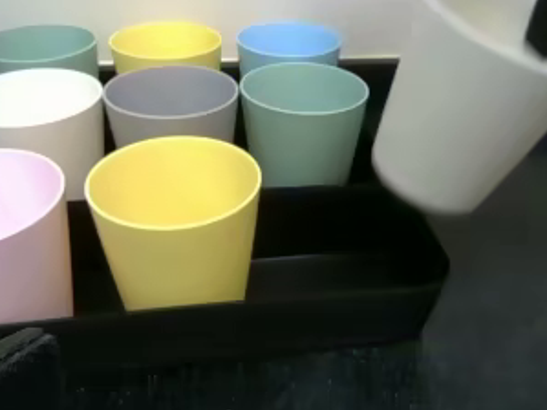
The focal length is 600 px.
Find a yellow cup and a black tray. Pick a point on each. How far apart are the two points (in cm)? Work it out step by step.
Yellow cup: at (171, 191), depth ≈ 29.0 cm
Black tray: at (350, 266), depth ≈ 34.1 cm
Offset across the image ≈ 10.0 cm
Depth offset = 34.1 - 29.0 = 5.1 cm
Total distance = sqrt(offset across the image^2 + depth offset^2) = sqrt(10.0^2 + 5.1^2) = 11.2 cm
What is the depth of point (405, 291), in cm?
27.0
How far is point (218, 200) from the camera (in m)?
0.289
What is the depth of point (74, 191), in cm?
33.5
